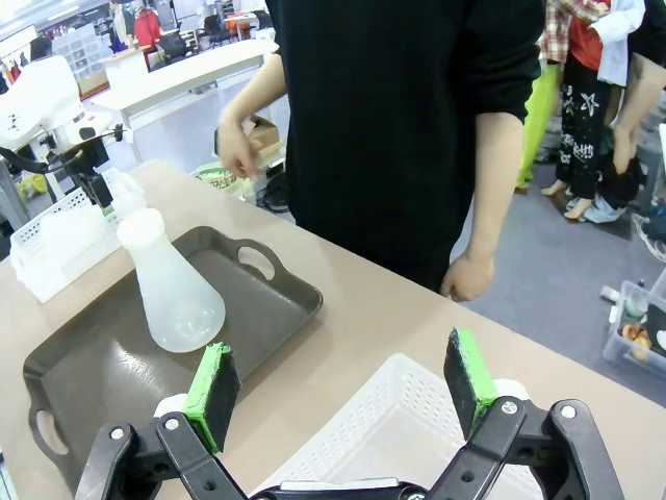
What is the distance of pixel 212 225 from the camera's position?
643mm

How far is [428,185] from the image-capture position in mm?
509

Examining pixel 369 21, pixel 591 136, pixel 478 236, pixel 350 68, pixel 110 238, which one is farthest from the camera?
pixel 591 136

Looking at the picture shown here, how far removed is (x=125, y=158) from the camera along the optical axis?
311.8cm

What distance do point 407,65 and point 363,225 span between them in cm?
25.6

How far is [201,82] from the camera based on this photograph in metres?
1.675

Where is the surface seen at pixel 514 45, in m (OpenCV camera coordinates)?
(0.214, -0.256, 0.362)

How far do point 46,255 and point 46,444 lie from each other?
0.483 m

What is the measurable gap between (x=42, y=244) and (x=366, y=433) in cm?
76.2

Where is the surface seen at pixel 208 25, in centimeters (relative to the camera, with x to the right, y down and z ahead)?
(-221.5, -413.6, 549.9)

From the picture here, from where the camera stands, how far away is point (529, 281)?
1.581 m

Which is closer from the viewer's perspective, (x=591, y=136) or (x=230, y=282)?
(x=230, y=282)

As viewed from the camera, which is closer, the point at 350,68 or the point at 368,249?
the point at 350,68

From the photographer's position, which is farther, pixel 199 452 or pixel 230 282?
pixel 230 282

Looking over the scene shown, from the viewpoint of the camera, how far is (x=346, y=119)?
47.3 centimetres

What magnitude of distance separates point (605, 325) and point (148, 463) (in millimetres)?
1785

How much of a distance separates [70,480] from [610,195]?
7.695 ft

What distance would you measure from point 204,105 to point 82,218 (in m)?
3.825

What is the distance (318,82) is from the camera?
460 mm

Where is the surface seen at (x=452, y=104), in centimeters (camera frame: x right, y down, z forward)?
(15.3, -20.3, 44.7)

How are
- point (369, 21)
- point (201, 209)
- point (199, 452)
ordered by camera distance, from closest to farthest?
point (199, 452)
point (369, 21)
point (201, 209)

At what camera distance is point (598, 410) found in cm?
32.8

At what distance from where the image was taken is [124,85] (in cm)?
179.8
